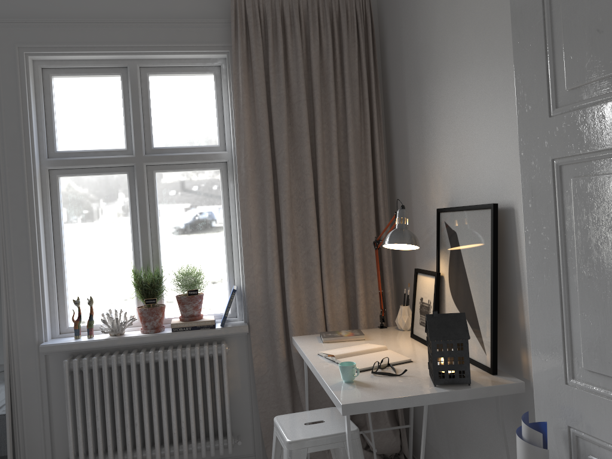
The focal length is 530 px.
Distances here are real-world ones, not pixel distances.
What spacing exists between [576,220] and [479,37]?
97 centimetres

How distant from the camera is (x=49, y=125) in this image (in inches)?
115

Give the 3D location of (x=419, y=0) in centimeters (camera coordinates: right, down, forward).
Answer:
(54, -109, 255)

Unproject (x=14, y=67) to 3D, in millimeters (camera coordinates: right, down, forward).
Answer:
(-1531, -843, 2786)

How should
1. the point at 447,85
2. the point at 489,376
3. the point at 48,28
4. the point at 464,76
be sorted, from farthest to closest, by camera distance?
the point at 48,28 > the point at 447,85 > the point at 464,76 > the point at 489,376

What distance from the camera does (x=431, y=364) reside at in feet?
6.01

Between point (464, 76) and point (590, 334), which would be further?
point (464, 76)

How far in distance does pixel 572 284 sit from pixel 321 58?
6.79 feet

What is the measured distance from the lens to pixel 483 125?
6.68 ft

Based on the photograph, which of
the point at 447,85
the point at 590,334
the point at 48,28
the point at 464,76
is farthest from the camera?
the point at 48,28

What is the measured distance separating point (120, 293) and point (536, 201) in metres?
2.33

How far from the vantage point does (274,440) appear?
2.28m

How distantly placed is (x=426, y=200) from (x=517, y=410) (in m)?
1.07

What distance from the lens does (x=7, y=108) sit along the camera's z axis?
2781 mm

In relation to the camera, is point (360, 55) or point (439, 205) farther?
point (360, 55)

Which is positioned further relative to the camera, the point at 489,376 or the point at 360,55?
the point at 360,55

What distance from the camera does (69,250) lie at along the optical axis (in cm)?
297

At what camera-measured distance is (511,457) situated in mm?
1985

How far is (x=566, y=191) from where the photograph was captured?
1389mm

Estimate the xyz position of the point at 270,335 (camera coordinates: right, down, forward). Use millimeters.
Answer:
(-197, 598, 2937)

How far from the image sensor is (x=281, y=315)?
2.90m

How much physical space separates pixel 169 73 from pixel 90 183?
2.53ft

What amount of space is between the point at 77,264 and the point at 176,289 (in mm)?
556
